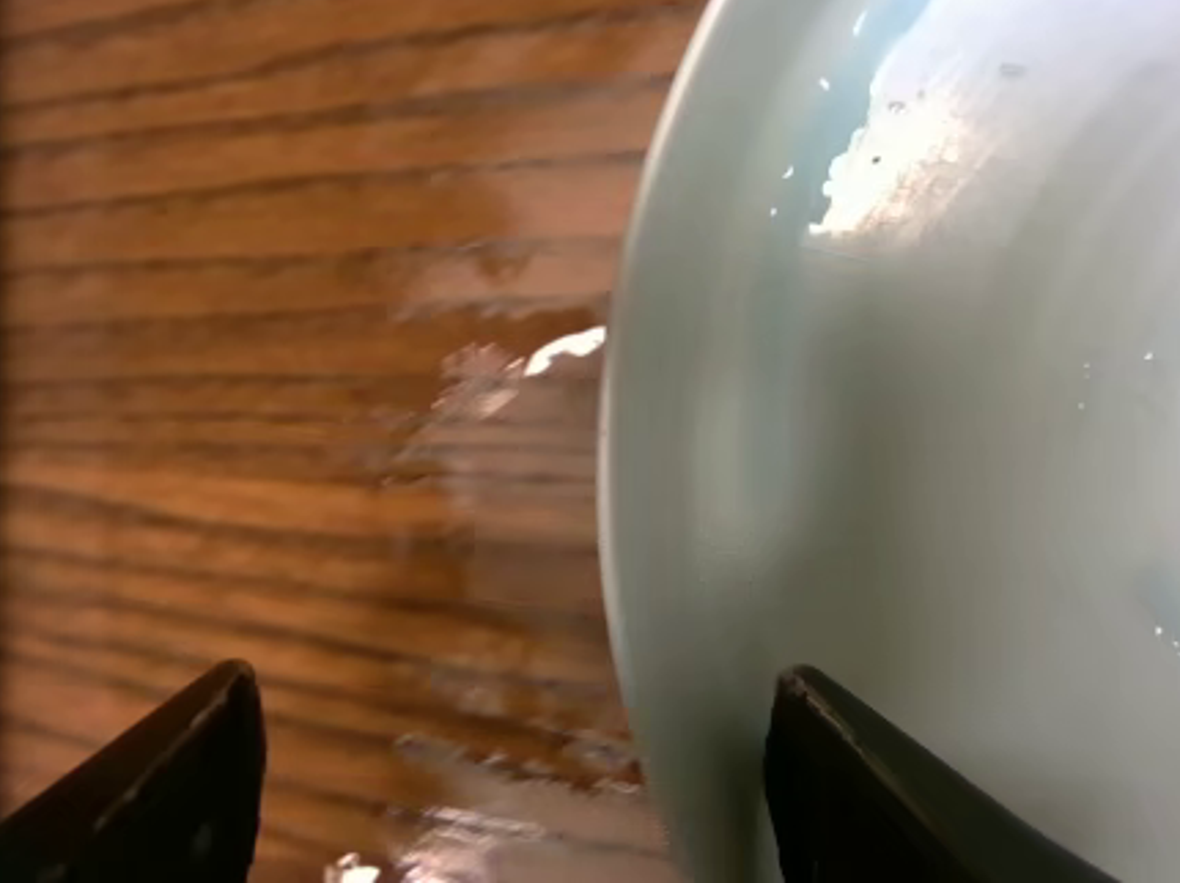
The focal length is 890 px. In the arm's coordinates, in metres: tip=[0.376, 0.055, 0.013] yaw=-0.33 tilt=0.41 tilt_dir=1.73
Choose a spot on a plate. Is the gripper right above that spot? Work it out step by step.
Plate: pixel (904, 418)
Where the gripper would land: (543, 643)
Offset right in the picture ≈ 0.042 m
Offset up in the picture ≈ 0.031 m
Picture right, in the arm's axes = (cos(yaw), sin(yaw)) = (cos(-0.33), sin(-0.33)) = (0.946, -0.324)
Picture up, in the arm's axes = (-sin(yaw), cos(yaw)) = (0.324, 0.946)
Move = offset right * picture right + offset up * picture up = 0.042 * (0.946, -0.324) + 0.031 * (0.324, 0.946) = (0.050, 0.016) m
New position = tip + move = (0.376, 0.055) + (0.050, 0.016) = (0.426, 0.071) m
Length of the move = sqrt(0.050^2 + 0.016^2) = 0.052 m
Lined up (within 0.02 m)? 0.052 >= 0.02, so no
